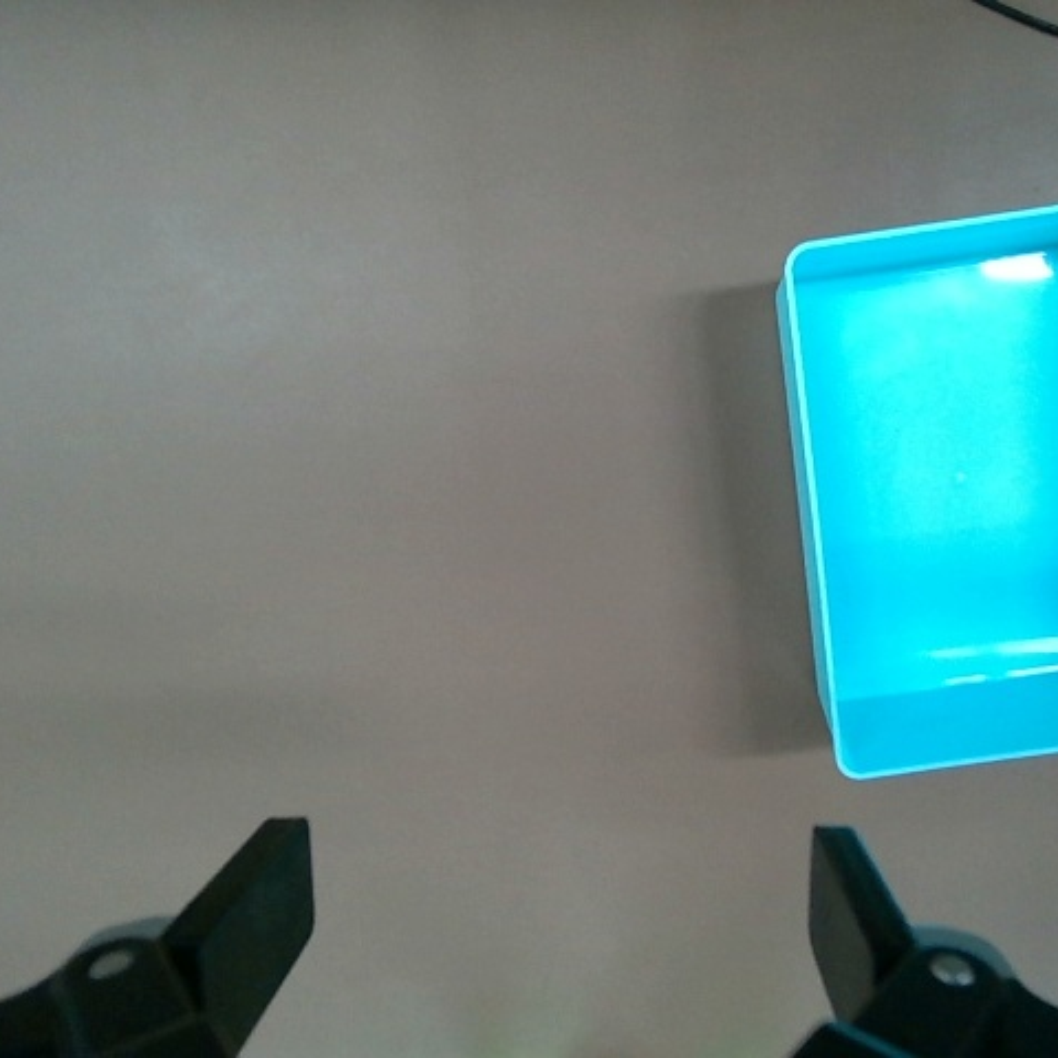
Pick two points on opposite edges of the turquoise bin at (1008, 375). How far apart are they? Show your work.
True span: about 32.5 cm
Opposite edges: (996, 213), (1053, 753)
Span in the image = sqrt((1053 - 996)^2 + (753 - 213)^2) = 543 px
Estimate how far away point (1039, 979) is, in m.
0.656
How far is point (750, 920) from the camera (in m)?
0.654
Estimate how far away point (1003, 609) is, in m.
0.606
